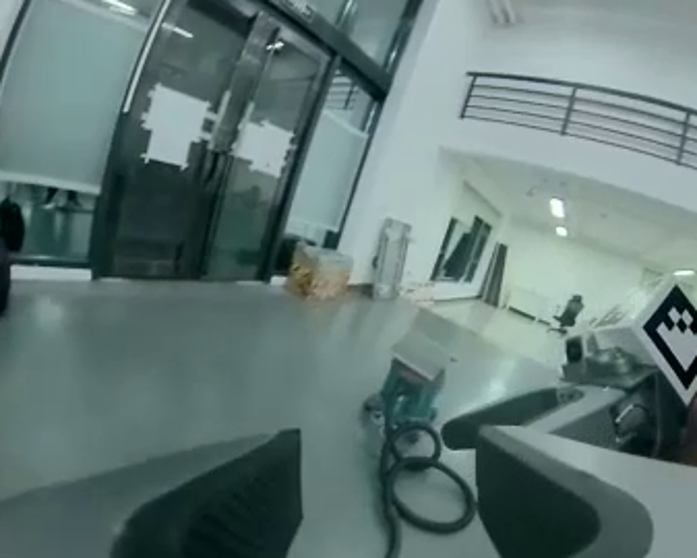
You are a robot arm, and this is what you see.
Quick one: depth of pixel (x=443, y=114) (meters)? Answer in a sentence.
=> Pixel (x=443, y=114) lies at roughly 4.039 m from the camera.
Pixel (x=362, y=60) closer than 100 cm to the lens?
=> no
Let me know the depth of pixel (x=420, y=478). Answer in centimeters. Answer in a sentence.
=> The depth of pixel (x=420, y=478) is 123.5 cm.
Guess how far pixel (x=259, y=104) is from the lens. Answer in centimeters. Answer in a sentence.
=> Along the camera's viewing axis, pixel (x=259, y=104) is 259.4 cm out.
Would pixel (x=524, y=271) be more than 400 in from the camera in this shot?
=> no
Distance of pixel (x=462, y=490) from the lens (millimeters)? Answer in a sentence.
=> Relative to the camera, pixel (x=462, y=490) sits at a depth of 1178 mm.
